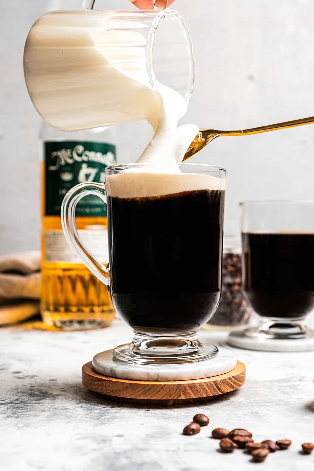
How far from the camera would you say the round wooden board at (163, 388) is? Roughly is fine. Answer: about 55 cm
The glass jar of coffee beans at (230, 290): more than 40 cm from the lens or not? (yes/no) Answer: yes
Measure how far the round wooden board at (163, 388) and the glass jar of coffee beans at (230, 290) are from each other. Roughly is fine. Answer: about 32 cm
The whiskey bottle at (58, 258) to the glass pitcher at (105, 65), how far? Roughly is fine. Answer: about 32 cm
